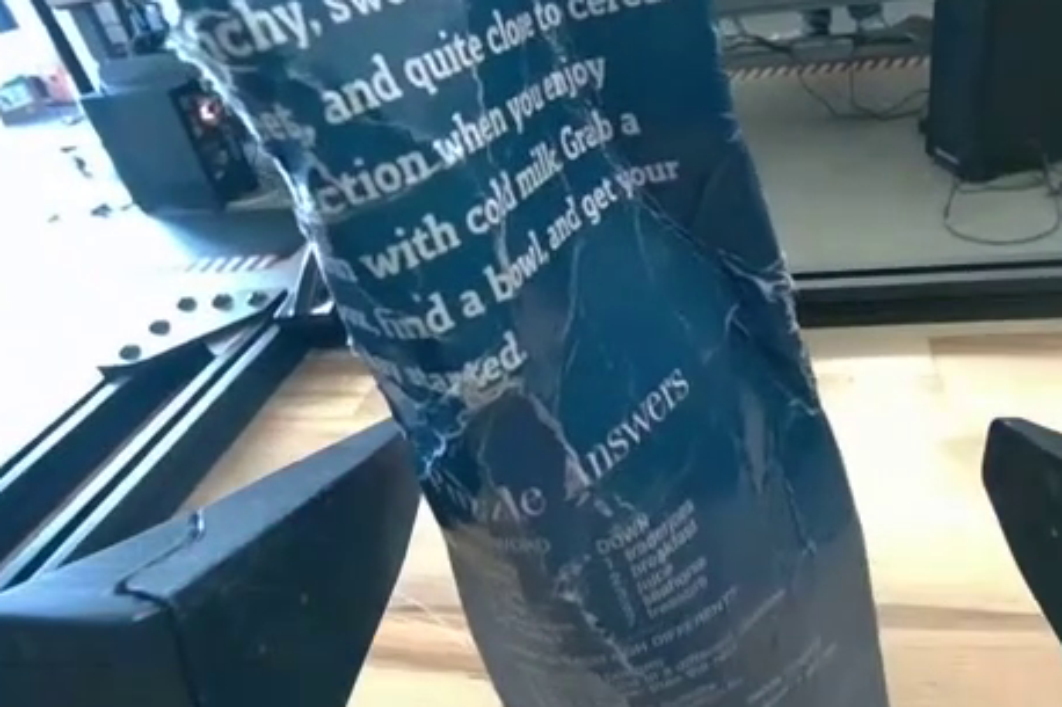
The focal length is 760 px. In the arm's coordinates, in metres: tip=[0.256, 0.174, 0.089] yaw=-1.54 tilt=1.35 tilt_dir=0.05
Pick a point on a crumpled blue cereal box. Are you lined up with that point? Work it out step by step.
Crumpled blue cereal box: at (590, 311)
Spot straight below the gripper: (709, 449)
Error right in the picture ≈ -0.011 m
Error up in the picture ≈ -0.015 m (measured parallel to the ground, though from here the point appears above the landing spot)
Picture right, in the arm's axes = (cos(yaw), sin(yaw)) = (cos(-1.54), sin(-1.54)) = (0.031, -1.000)
Picture up, in the arm's axes = (-sin(yaw), cos(yaw)) = (1.000, 0.031)
Move = error right × picture right + error up × picture up = -0.011 × (0.031, -1.000) + (-0.015) × (1.000, 0.031) = (-0.015, 0.011) m
New position = tip + move = (0.256, 0.174) + (-0.015, 0.011) = (0.241, 0.185) m
Distance to move = √((-0.015)² + 0.011²) = 0.019 m
Lined up (within 0.02 m)? 0.019 < 0.02, so yes
